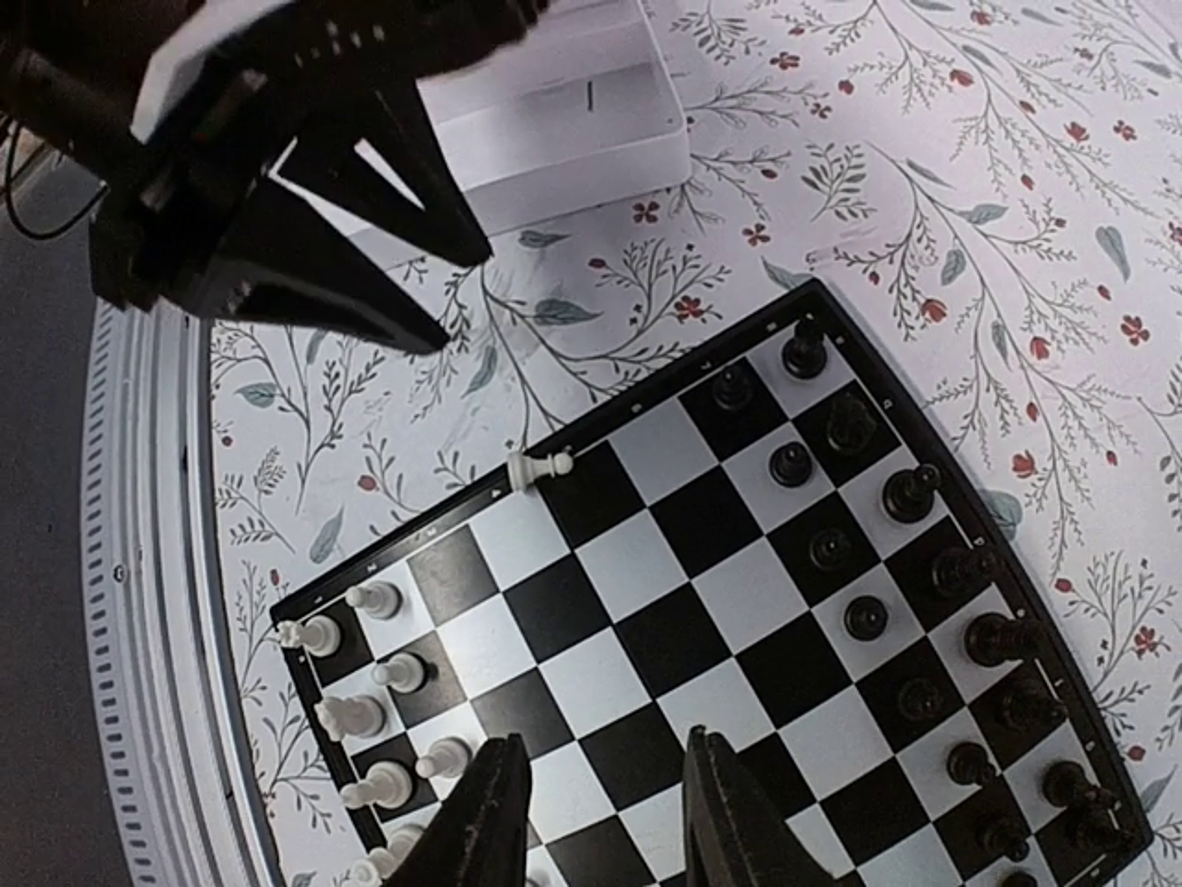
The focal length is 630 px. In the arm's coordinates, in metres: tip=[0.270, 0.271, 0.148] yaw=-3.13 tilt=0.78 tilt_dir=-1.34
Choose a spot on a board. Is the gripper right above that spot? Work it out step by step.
Board: pixel (610, 608)
Where the gripper would land: (674, 693)
Error right in the picture ≈ -0.023 m
Error up in the picture ≈ 0.032 m
Picture right, in the arm's axes = (cos(yaw), sin(yaw)) = (cos(-3.13), sin(-3.13)) = (-1.000, -0.012)
Picture up, in the arm's axes = (-sin(yaw), cos(yaw)) = (0.012, -1.000)
Move = error right × picture right + error up × picture up = -0.023 × (-1.000, -0.012) + 0.032 × (0.012, -1.000) = (0.023, -0.032) m
Goal = tip + move = (0.270, 0.271) + (0.023, -0.032) = (0.293, 0.239) m
Length of the move = √(0.023² + (-0.032)²) = 0.039 m
Lined up (within 0.02 m)? 0.039 ≥ 0.02, so no
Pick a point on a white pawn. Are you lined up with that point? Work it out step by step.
White pawn: pixel (318, 636)
Where the gripper would land: (674, 693)
Error right in the picture ≈ -0.144 m
Error up in the picture ≈ 0.019 m
Picture right, in the arm's axes = (cos(yaw), sin(yaw)) = (cos(-3.13), sin(-3.13)) = (-1.000, -0.012)
Picture up, in the arm's axes = (-sin(yaw), cos(yaw)) = (0.012, -1.000)
Move = error right × picture right + error up × picture up = -0.144 × (-1.000, -0.012) + 0.019 × (0.012, -1.000) = (0.144, -0.017) m
Goal = tip + move = (0.270, 0.271) + (0.144, -0.017) = (0.414, 0.254) m
Length of the move = √(0.144² + (-0.017)²) = 0.145 m
Lined up (within 0.02 m)? 0.145 ≥ 0.02, so no
